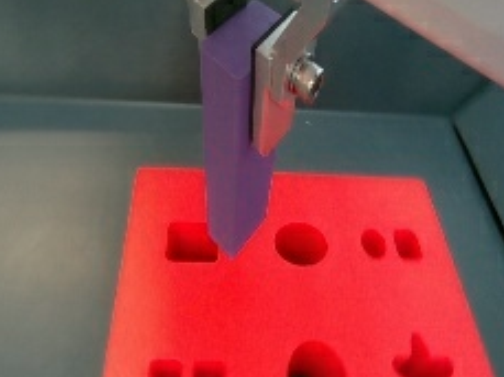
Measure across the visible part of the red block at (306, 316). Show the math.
Physical size ≈ 22.7 cm
Opposite edges: (113, 316), (472, 316)
Size in the image = 472 − 113 = 359 px
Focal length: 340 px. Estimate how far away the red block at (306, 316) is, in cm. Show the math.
Depth = focal length × physical size ÷ size in the image = 340 × 22.7 ÷ 359 = 21.5 cm
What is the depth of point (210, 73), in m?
0.128
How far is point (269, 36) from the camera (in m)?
0.120
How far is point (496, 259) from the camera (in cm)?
30.0
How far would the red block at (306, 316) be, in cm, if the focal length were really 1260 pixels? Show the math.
Depth = focal length × physical size ÷ size in the image = 1260 × 22.7 ÷ 359 = 79.7 cm
